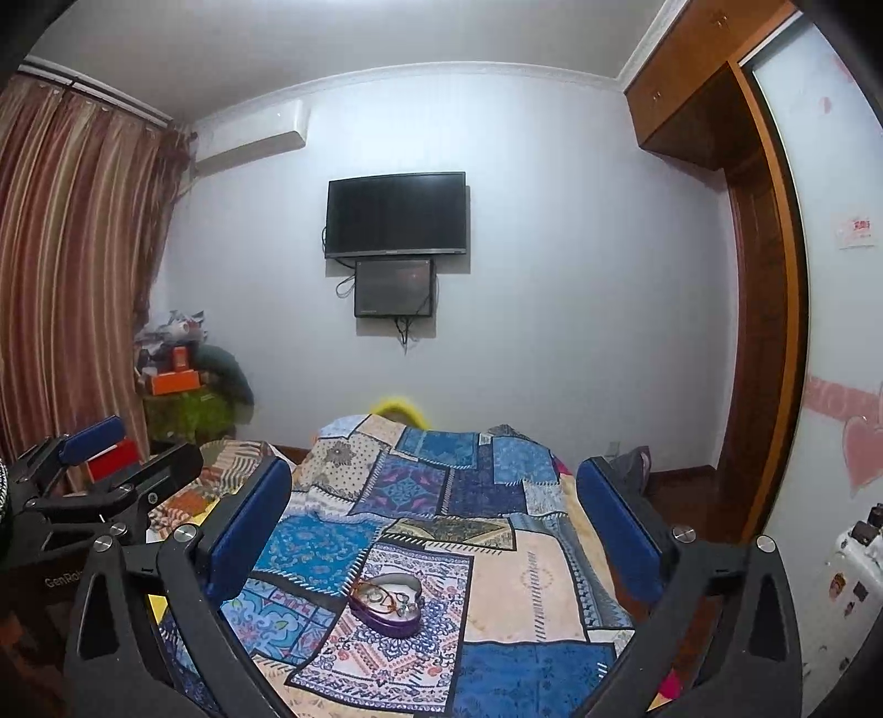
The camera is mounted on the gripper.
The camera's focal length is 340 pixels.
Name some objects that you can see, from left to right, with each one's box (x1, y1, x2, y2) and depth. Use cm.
orange box: [151, 370, 200, 395], 136.1 cm
white air conditioner: [195, 99, 308, 176], 156.2 cm
patchwork bedspread: [222, 415, 632, 718], 36.0 cm
black flat-screen television: [325, 172, 467, 258], 157.4 cm
purple headband: [348, 573, 423, 638], 34.4 cm
black flat-screen television: [354, 258, 434, 318], 163.8 cm
yellow round object: [370, 398, 430, 430], 179.6 cm
gray bag: [609, 446, 652, 495], 145.6 cm

